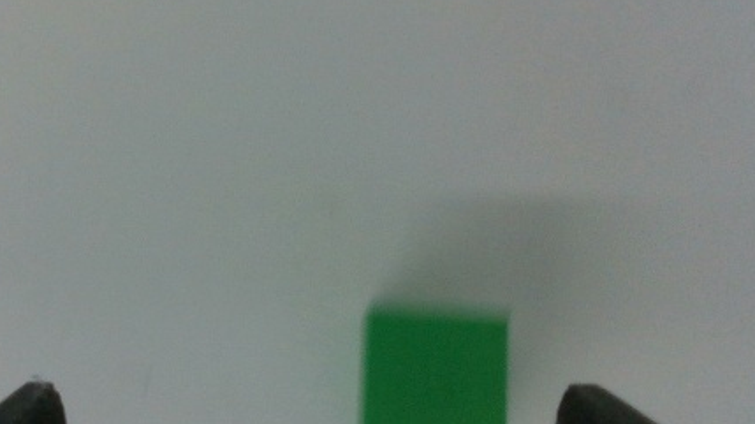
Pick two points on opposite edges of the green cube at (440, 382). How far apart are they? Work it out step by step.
Real span ≈ 5.0 cm
Edge pixels: (362, 378), (507, 387)
Apparent span = √((507 - 362)² + (387 - 378)²) = 145 px
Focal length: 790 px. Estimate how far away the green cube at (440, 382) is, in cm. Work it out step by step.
Depth = focal length × real span / apparent span = 790 × 5.0 / 145 = 27.2 cm
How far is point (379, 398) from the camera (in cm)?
27.6
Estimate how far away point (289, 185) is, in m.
0.343
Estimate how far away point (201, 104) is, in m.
0.349
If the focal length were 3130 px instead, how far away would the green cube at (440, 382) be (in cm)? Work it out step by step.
Depth = focal length × real span / apparent span = 3130 × 5.0 / 145 = 107.9 cm
